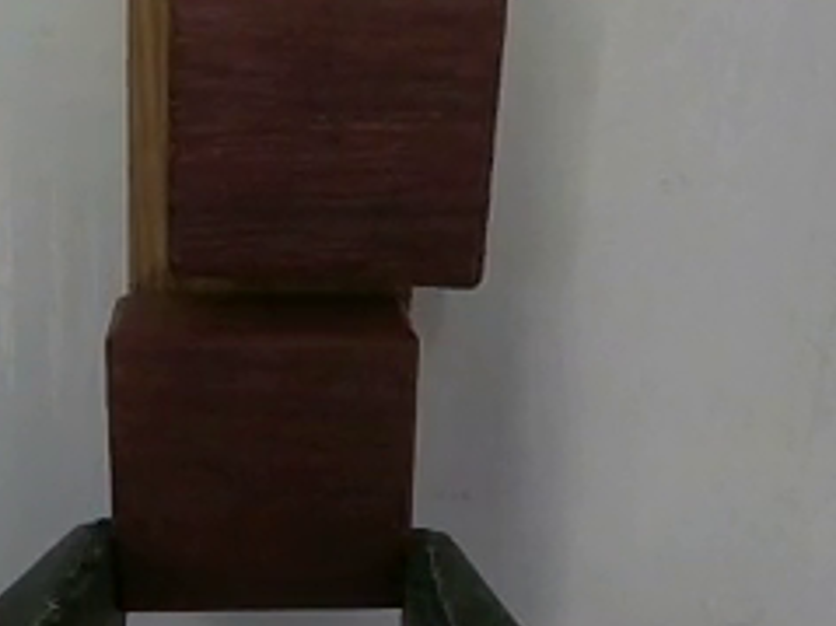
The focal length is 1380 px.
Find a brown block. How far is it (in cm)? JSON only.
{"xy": [264, 410], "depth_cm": 13.5}
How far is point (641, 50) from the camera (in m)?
0.148
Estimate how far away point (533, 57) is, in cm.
14.9
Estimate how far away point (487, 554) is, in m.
0.170
